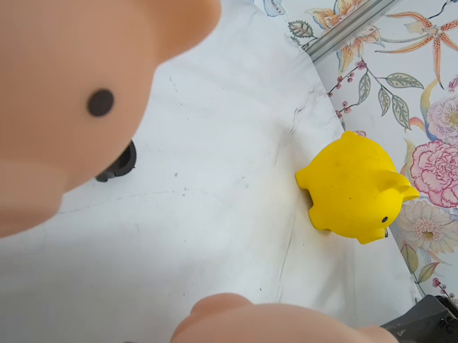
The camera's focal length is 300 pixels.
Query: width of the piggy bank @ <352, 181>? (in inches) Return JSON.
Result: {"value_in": 4.3}
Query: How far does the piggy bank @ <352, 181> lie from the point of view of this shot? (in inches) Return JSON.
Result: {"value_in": 12.5}
